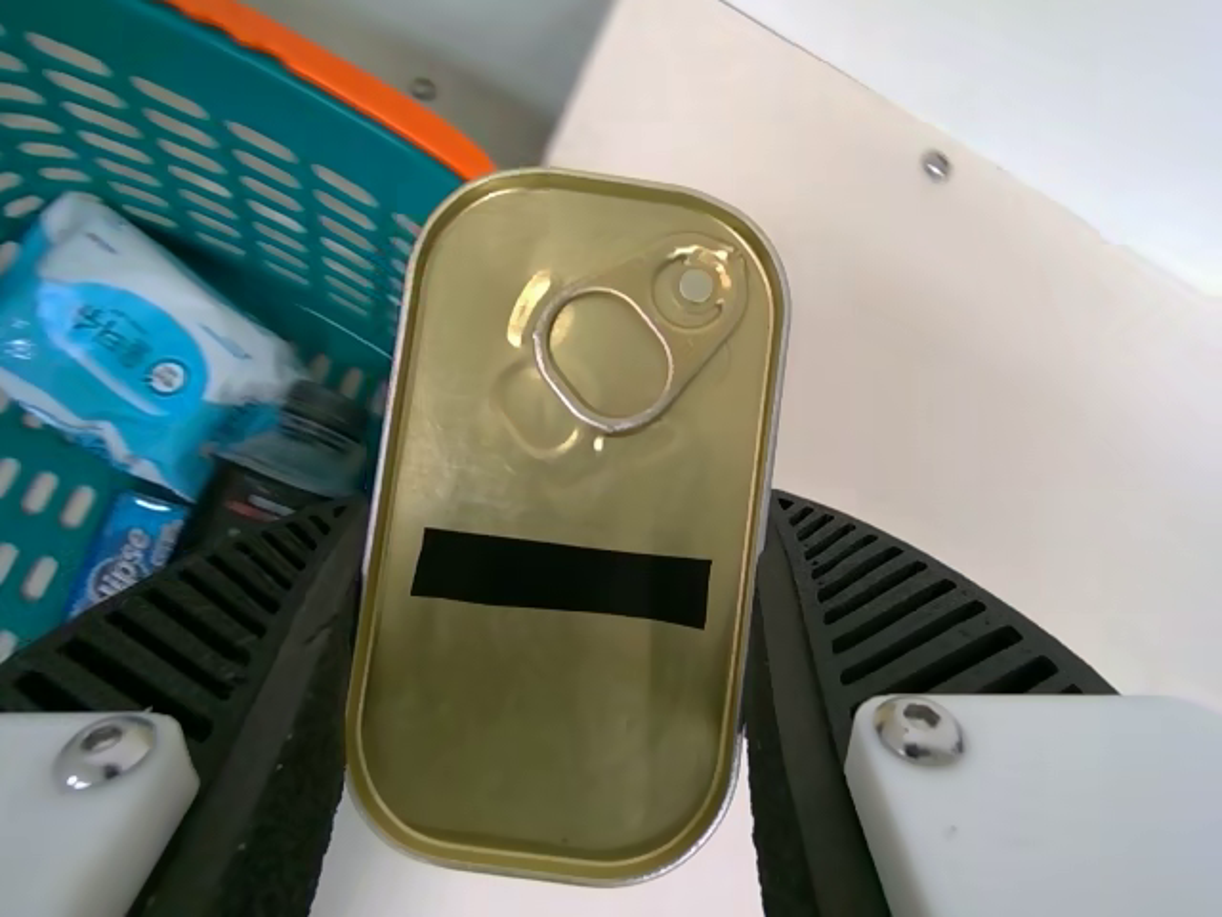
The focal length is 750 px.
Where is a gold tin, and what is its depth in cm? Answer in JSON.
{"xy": [543, 746], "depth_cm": 10.9}
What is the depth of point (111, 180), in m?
0.338
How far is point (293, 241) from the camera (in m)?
0.345
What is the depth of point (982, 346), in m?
0.356
